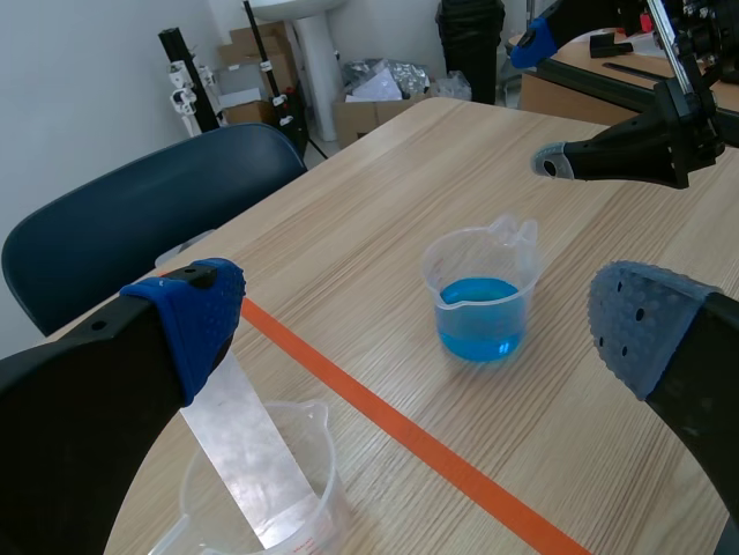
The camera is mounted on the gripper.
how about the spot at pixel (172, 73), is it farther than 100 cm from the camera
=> Yes
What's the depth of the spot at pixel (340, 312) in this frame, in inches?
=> 18.2 in
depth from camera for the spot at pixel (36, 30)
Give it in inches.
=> 46.2 in
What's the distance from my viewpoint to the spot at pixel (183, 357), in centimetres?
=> 9.6 cm
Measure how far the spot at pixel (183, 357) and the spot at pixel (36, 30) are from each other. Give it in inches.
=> 60.0 in
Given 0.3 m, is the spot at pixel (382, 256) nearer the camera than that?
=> No
